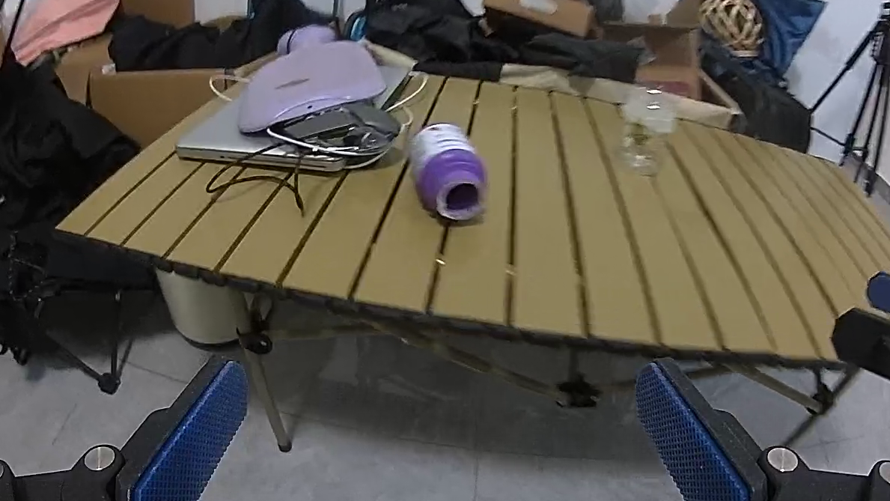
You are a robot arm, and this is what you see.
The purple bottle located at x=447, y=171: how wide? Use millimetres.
64
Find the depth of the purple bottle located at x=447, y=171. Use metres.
0.391
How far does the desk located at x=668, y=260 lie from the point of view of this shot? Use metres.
0.400
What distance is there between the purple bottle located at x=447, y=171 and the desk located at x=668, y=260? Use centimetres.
22.6
